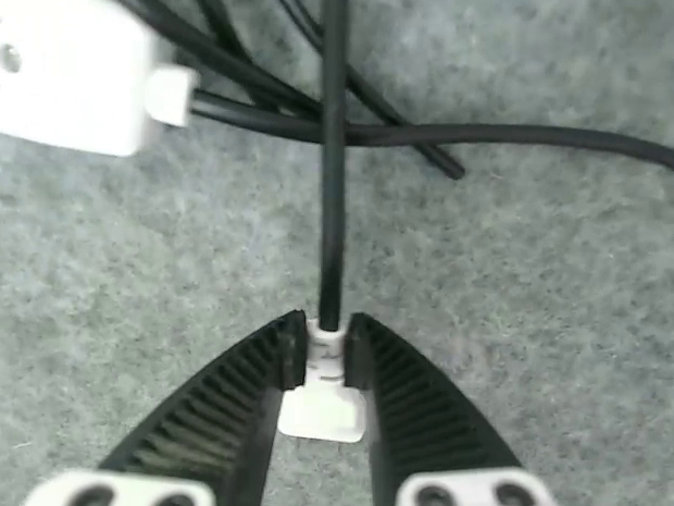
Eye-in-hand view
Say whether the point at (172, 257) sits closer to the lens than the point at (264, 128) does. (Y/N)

N

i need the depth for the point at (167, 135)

Around 11.7 centimetres

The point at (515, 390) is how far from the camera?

Around 14.2 centimetres

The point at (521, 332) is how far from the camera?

Around 13.5 centimetres

